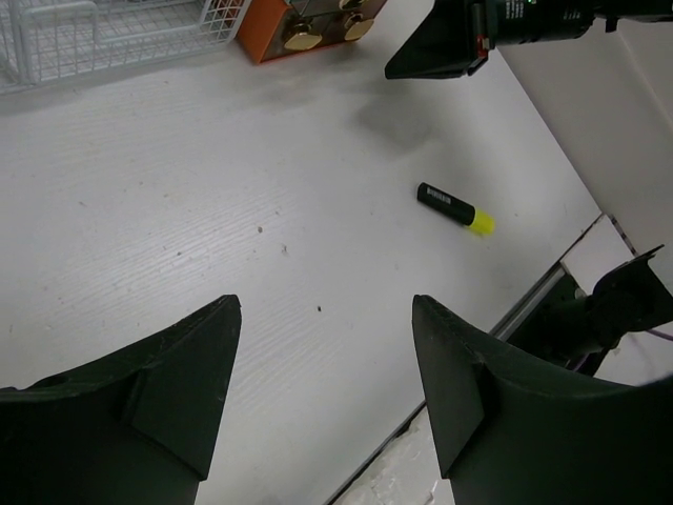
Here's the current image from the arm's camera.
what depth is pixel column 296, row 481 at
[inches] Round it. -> The camera is separated from pixel column 296, row 481 by 12 in.
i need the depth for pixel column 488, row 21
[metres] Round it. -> The z-distance from the camera to pixel column 488, row 21 is 0.38 m.
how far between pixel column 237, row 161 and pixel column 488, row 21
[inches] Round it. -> A string stretched from pixel column 237, row 161 to pixel column 488, row 21 would measure 10 in.
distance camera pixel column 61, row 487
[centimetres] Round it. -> From the viewpoint of this photo, pixel column 61, row 487 is 6 cm away.
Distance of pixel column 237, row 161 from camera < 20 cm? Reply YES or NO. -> NO
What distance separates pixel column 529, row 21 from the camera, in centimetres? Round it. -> Looking through the camera, pixel column 529, row 21 is about 38 cm away.
